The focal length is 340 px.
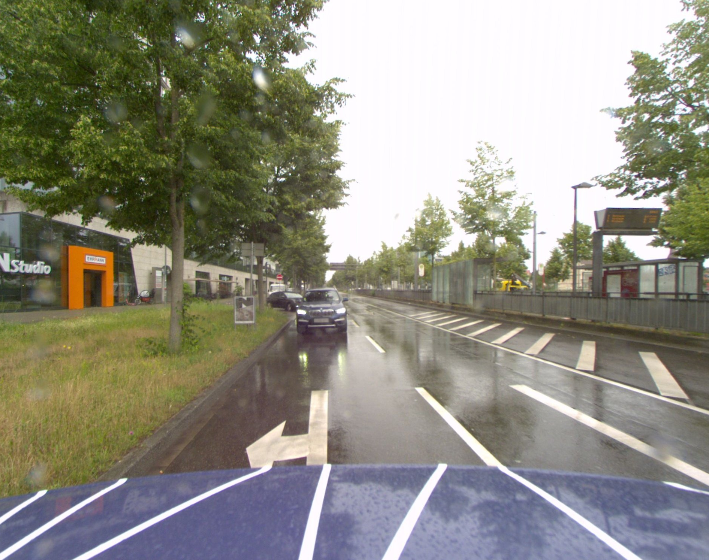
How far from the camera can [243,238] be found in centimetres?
1653

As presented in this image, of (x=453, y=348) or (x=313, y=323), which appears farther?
(x=313, y=323)

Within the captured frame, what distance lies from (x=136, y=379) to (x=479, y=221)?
16.0 m

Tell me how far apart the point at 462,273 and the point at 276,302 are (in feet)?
42.5

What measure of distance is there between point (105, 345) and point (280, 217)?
10.3m

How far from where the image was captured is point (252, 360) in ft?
24.3

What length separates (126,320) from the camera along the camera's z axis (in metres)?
12.9

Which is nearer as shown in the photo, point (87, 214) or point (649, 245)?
point (87, 214)

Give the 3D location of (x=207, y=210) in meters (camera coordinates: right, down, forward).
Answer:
(-3.83, -1.79, 8.62)

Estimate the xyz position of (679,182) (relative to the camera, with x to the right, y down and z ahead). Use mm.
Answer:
(7858, -2354, 9123)

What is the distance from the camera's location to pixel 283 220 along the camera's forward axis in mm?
16553

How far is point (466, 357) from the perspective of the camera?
8310 mm

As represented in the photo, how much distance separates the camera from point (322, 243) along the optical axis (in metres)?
35.8

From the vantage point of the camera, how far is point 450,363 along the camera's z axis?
25.0ft

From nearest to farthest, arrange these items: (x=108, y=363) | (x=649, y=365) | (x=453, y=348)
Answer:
(x=108, y=363)
(x=649, y=365)
(x=453, y=348)

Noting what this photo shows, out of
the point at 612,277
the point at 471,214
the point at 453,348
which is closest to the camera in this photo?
the point at 453,348

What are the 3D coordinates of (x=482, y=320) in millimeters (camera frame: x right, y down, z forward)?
(5912, 1942, 16452)

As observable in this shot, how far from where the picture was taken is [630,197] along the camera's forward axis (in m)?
9.56

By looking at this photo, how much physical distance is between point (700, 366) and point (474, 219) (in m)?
11.1

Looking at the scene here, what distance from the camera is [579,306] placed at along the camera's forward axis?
37.8ft

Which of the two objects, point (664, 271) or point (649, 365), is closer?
point (649, 365)

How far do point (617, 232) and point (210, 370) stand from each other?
11.9 meters

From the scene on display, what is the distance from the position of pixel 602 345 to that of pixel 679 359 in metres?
1.99
